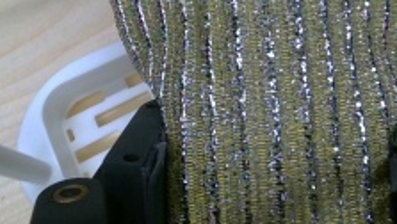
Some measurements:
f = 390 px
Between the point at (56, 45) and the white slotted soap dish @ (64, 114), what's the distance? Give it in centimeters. 4.2
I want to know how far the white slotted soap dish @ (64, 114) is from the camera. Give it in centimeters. 15.1
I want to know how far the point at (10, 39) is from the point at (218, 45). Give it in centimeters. 13.5
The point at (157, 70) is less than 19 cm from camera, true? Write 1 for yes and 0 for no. 1
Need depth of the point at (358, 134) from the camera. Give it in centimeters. 7.8
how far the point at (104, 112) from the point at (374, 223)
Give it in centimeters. 10.5
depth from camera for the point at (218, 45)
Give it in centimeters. 8.0
